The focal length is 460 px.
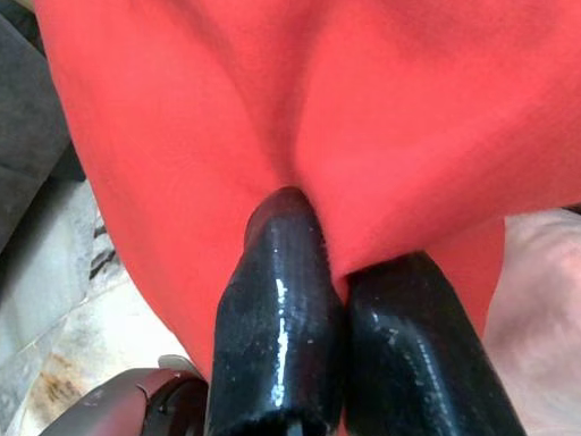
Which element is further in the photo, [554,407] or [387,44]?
[554,407]

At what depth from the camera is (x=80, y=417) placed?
29.5cm

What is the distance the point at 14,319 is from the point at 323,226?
3.503 ft

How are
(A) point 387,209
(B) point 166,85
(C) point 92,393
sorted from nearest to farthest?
(A) point 387,209 < (B) point 166,85 < (C) point 92,393

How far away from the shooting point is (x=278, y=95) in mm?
78

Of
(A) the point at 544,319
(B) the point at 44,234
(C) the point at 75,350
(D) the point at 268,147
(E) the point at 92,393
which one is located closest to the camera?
(D) the point at 268,147

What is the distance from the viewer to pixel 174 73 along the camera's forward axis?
4.33 inches

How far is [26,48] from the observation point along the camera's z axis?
72.4 centimetres

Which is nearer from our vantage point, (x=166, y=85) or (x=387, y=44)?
(x=387, y=44)

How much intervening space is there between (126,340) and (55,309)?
0.715 ft

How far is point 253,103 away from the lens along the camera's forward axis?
0.271 feet

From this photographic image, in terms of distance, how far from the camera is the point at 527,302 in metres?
0.20

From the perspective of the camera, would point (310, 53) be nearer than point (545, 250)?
Yes

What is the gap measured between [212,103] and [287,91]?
0.03 m

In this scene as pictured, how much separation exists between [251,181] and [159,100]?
0.133 feet

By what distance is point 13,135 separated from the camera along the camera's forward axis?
779mm

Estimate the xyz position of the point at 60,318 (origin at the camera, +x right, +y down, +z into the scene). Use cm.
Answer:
(-44.3, 19.3, 85.7)

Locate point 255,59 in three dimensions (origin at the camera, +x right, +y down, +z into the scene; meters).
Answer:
(-0.006, -0.027, 0.077)

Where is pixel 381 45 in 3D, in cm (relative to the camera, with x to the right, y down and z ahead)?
(1.3, -2.4, 6.5)

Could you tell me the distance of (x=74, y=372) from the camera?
799mm

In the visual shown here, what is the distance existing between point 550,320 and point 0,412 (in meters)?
1.03

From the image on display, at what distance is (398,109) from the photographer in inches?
2.51
